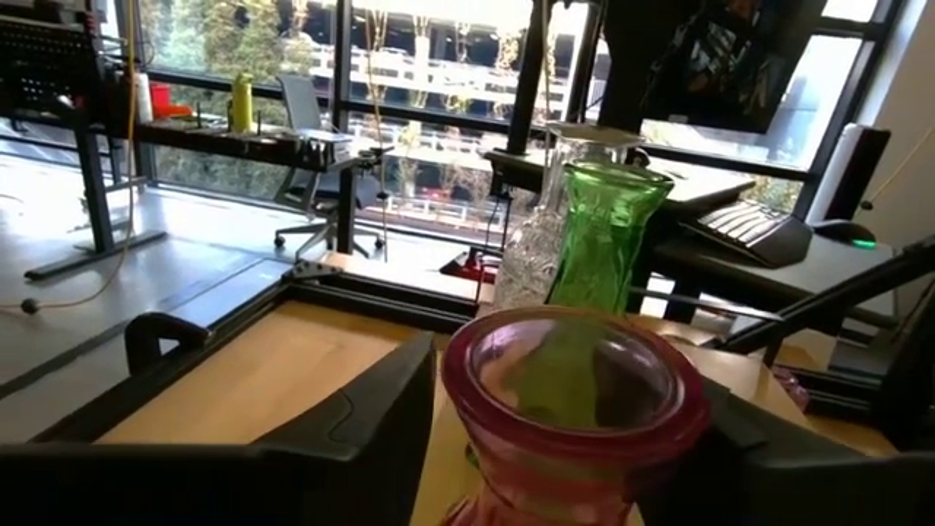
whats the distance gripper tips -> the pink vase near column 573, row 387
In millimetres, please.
20 millimetres.
